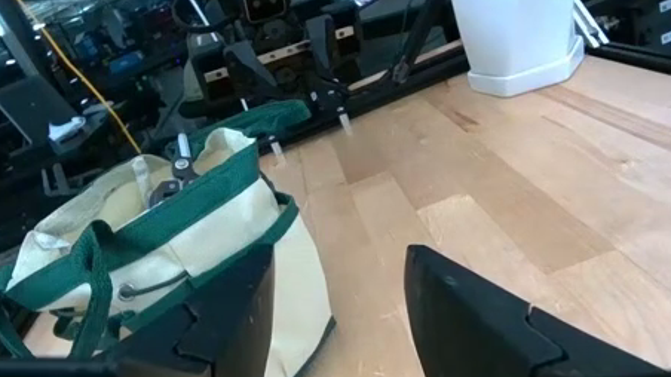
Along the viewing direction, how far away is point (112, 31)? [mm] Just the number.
3337

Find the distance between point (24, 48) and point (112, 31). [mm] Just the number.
604

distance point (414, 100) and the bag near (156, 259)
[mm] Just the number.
520

